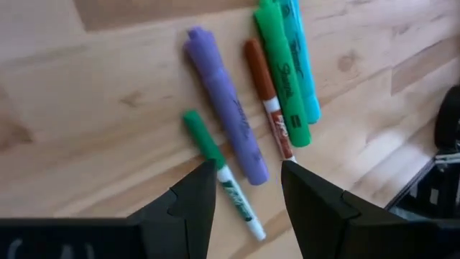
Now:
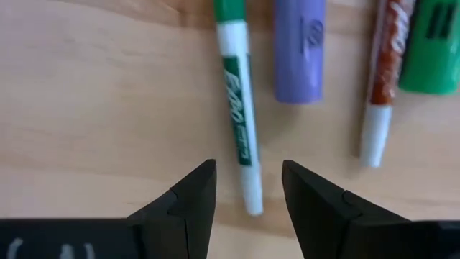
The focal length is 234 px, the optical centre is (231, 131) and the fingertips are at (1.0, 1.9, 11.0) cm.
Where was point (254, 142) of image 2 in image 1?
[249, 208]
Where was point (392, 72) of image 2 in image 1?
[288, 144]
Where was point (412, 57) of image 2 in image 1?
[292, 136]
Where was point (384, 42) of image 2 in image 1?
[280, 135]
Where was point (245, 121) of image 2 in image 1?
[242, 202]
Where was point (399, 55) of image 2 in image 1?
[287, 137]
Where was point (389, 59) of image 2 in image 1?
[285, 140]
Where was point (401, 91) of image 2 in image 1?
[294, 148]
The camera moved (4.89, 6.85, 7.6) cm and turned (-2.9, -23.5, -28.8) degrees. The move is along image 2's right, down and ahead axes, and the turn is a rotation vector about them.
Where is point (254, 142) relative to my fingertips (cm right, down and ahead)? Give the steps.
Match in image 1: (249, 208)
Lens distortion: small
With the camera's turn undone = (249, 208) rotated by (2.9, 23.5, 28.8) degrees = (307, 225)
Parallax in y = 225 - 142 = 83 px
Pixels from centre = 225 - 131 = 94 px
Depth = (focal length · move down - pixels from centre · move ahead) / parallax = (234 · 6.85 - 94 · 7.6) / 83 = (1602.9 - 714.4) / 83 = 888.5 / 83 = 10.7 cm
Right of the camera = (x - centre x) · depth / focal length = (254 - 231) · 10.7 / 234 = 1.1 cm
Down from the camera = (y - centre y) · depth / focal length = (142 - 131) · 10.7 / 234 = 0.5 cm
From the fingertips = (right, down, depth) - fingertips = (1.1, 0.5, 10.7) - (1.0, 1.9, 11.0) = (0.1, -1.4, -0.3) cm
Between the fingers? maybe
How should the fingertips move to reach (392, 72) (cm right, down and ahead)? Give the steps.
Match in image 1: (288, 144)
Lens distortion: small
With the camera's turn undone = (288, 144) rotated by (2.9, 23.5, 28.8) degrees = (389, 192)
Parallax in y = 192 - 72 = 120 px
Pixels from centre = 192 - 131 = 61 px
Depth = (focal length · move down - pixels from centre · move ahead) / parallax = (234 · 6.85 - 61 · 7.6) / 120 = (1602.9 - 463.6) / 120 = 1139.3 / 120 = 9.5 cm
Right of the camera = (x - centre x) · depth / focal length = (392 - 231) · 9.5 / 234 = 6.5 cm
Down from the camera = (y - centre y) · depth / focal length = (72 - 131) · 9.5 / 234 = -2.4 cm
From the fingertips = (right, down, depth) - fingertips = (6.5, -2.4, 9.5) - (1.0, 1.9, 11.0) = (5.5, -4.3, -1.5) cm
Between the fingers? no
